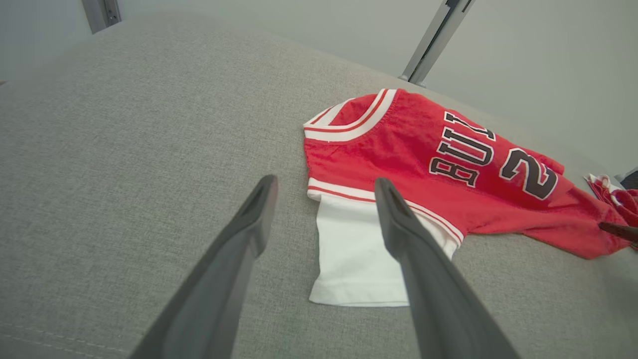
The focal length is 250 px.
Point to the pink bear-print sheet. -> I don't see a pink bear-print sheet.
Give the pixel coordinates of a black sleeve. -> I'd need a view that shows the black sleeve, and this one doesn't.
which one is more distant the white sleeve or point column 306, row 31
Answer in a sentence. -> Point column 306, row 31 lies farther out.
